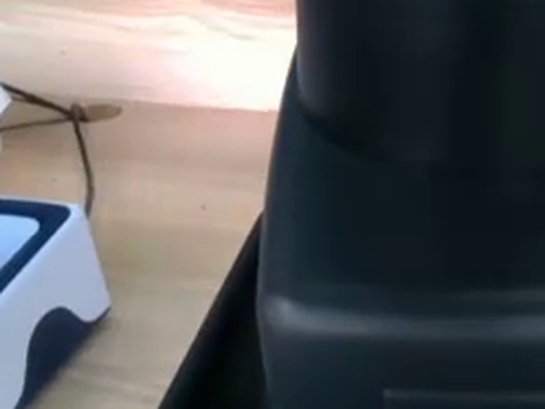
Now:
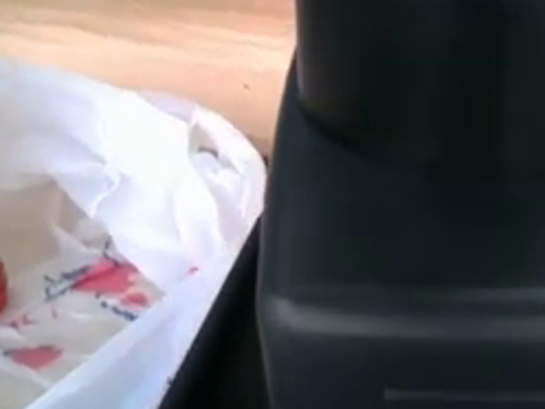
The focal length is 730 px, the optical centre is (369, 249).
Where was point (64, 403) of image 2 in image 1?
out of view
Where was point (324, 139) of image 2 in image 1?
on the gripper
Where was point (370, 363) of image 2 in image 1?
on the gripper
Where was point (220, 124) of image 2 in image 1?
out of view
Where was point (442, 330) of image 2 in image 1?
on the gripper
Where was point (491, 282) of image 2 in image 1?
on the gripper
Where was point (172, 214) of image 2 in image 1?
out of view
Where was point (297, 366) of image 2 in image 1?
on the gripper
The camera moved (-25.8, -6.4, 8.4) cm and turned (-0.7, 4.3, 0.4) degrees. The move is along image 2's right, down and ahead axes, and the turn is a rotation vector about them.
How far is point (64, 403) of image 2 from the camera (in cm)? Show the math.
Match in image 1: out of view, so can't triangulate
Estimated depth: about 30.0 cm
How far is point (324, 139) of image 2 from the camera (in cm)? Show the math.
Match in image 1: it moves with the camera, so can't triangulate
Estimated depth: about 7.2 cm
